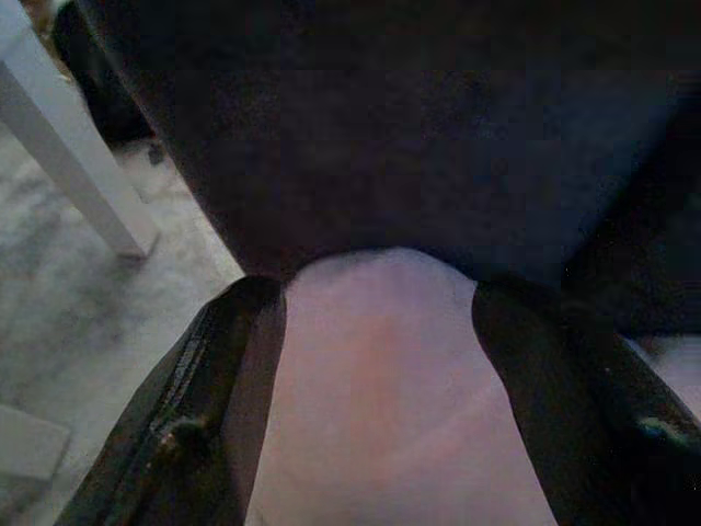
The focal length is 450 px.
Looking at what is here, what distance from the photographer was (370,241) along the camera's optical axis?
244 millimetres

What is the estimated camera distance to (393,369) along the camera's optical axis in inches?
8.51

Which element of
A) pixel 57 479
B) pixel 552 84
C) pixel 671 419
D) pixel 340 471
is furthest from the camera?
pixel 57 479

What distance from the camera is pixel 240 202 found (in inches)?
9.23

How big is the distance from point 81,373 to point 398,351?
499mm

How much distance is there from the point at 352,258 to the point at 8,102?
1.262 feet

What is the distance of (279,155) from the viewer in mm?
201

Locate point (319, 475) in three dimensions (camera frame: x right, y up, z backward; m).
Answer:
(-0.018, -0.114, -0.237)

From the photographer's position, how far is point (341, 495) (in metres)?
0.235

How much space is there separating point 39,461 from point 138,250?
0.918ft

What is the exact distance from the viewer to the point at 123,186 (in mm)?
567

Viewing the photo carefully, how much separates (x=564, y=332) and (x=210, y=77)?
0.157 metres

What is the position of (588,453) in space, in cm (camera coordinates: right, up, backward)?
(3.4, -2.7, -6.3)

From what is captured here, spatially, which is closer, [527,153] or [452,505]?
[527,153]

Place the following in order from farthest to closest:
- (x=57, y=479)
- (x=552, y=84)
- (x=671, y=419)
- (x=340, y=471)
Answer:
(x=57, y=479) > (x=340, y=471) > (x=552, y=84) > (x=671, y=419)

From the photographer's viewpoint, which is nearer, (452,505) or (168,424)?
(168,424)

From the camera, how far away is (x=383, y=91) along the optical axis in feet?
0.540

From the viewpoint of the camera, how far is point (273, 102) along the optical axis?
0.176 metres

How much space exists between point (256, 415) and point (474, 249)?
185 mm

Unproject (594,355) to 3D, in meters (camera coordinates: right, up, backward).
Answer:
(0.036, -0.014, -0.065)

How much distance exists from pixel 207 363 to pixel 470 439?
0.584 feet

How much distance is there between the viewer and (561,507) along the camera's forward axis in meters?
0.071
